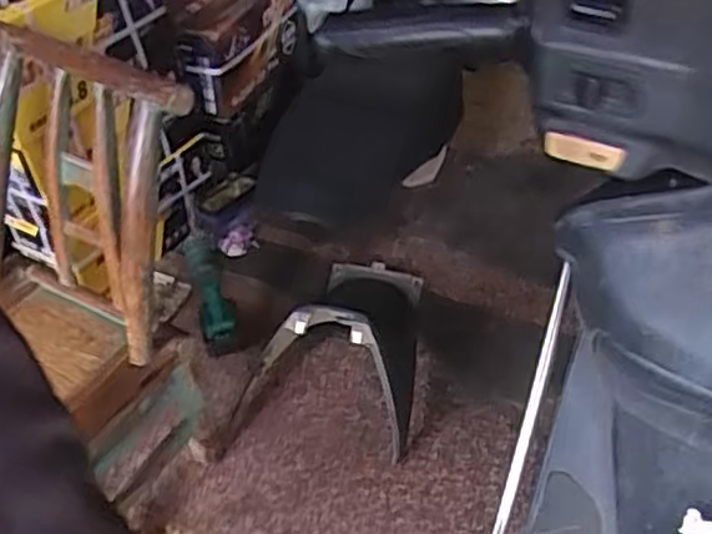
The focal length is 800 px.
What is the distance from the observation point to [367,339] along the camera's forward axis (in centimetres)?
139.1

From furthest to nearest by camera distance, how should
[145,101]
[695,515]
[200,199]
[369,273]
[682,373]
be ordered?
[200,199], [369,273], [145,101], [695,515], [682,373]

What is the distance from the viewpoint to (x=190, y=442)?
1379 mm

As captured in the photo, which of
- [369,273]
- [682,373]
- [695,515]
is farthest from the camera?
[369,273]

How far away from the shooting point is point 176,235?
1.824m

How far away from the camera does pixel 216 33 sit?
1.727 metres

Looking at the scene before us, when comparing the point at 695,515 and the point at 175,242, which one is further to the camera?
the point at 175,242

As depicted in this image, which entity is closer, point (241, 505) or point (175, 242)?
point (241, 505)

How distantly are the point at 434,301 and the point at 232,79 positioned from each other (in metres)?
0.664

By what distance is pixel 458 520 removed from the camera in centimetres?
130.0

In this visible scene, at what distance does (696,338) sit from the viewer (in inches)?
19.84

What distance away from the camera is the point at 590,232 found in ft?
1.750

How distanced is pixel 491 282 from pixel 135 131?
0.884m

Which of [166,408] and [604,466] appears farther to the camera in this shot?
[166,408]

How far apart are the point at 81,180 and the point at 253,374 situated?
48.1 centimetres

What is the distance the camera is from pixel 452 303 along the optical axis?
166.5 centimetres

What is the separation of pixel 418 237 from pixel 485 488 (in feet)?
2.130

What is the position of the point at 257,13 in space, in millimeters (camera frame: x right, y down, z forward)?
(-221, -570, 1814)

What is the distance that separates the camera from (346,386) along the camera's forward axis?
1527mm

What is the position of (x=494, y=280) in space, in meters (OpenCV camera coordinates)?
(0.294, 0.028, 1.689)

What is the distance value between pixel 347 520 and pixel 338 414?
0.212 m

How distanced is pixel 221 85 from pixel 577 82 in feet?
4.788

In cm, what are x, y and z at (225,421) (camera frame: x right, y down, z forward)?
(-23.5, 27.8, 145.9)
